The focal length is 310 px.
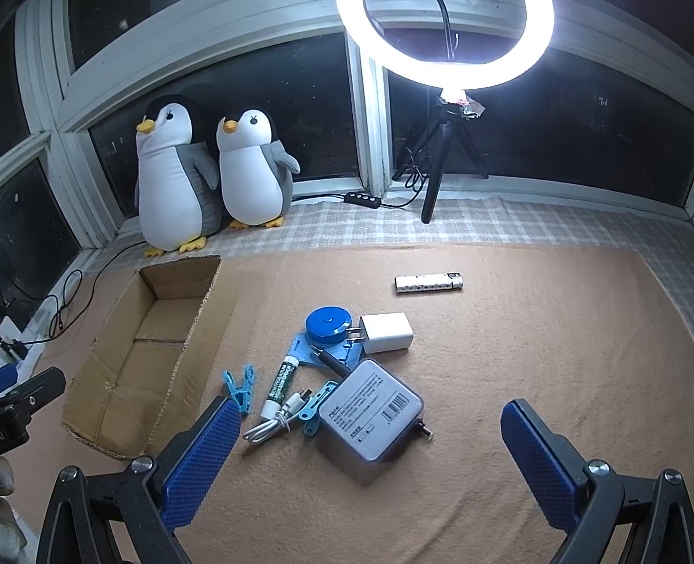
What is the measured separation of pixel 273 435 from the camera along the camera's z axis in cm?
25.4

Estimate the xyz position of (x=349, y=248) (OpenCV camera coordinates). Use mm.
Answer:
(3, -48, 443)

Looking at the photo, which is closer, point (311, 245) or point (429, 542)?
point (429, 542)

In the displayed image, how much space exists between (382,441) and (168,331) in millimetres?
315

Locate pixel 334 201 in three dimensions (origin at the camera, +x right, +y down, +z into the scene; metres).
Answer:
(-0.024, -0.150, 0.564)

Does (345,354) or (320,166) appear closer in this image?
(345,354)

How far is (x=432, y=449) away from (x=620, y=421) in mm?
206

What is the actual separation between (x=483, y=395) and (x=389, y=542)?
0.158 metres

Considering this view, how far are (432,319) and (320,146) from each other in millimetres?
400

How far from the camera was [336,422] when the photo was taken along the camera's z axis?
0.758ft

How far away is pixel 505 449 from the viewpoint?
211 millimetres

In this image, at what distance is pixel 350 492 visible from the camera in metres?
0.208

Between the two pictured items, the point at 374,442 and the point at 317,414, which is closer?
the point at 374,442

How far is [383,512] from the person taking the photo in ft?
0.629

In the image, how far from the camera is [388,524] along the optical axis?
7.23 inches

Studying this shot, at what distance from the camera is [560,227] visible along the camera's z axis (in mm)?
436

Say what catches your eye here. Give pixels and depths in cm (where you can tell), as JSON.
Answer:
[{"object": "grey-blue plastic case", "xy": [373, 411], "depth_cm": 22.9}, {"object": "blue clip", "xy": [243, 392], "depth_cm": 27.8}, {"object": "tripod", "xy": [443, 22]}, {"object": "white lighter", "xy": [429, 282], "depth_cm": 35.9}, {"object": "round blue tape measure", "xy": [326, 324], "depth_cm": 32.2}, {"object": "white cable", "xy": [273, 424]}]

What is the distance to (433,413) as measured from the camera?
0.822 feet
